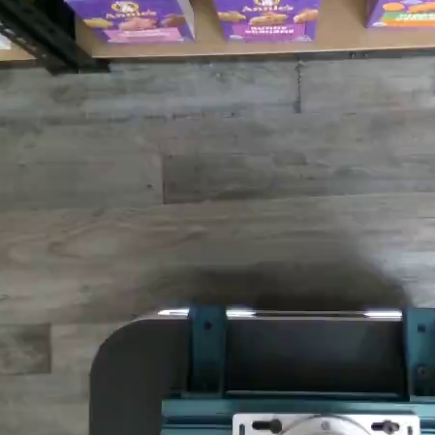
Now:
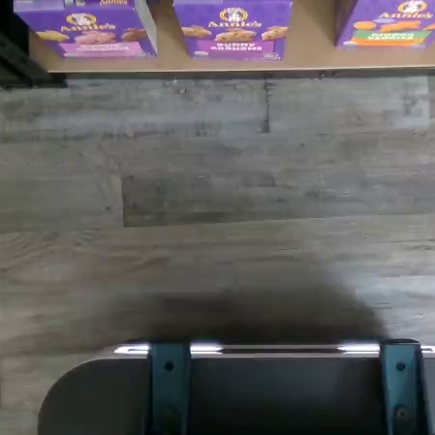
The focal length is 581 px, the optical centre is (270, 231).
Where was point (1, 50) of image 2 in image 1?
[51, 37]
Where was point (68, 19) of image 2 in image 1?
[112, 7]
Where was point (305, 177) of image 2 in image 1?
[335, 156]
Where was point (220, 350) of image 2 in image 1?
[253, 314]
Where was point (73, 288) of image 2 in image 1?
[117, 260]
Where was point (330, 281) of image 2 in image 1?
[359, 255]
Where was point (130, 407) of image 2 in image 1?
[172, 362]
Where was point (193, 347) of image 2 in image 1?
[228, 311]
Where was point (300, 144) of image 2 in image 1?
[331, 124]
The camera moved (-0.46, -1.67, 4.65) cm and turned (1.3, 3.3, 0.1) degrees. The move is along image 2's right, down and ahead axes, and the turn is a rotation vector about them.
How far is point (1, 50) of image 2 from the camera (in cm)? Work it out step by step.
Same point in image 1: (51, 37)
Lens distortion: small
Without the rotation = (51, 37) rotated by (-1.3, -3.3, -0.1) degrees = (13, 48)
Parallax in x = 13 - 1 = 12 px
Pixels from centre = 13 - 270 = -257 px
Depth = (focal length × move right - pixels from centre × move ahead) / parallax = (581 × (-0.46) - (-257) × 4.65) / 12 = (-267.26 - (-1195.05)) / 12 = 927.79 / 12 = 77.3 cm
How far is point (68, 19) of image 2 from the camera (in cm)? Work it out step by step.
Same point in image 1: (112, 7)
Lens distortion: small
Without the rotation = (112, 7) rotated by (-1.3, -3.3, -0.1) degrees = (77, 19)
Parallax in x = 77 - 68 = 9 px, too small to triangulate
Depth ≈ 70.0 cm
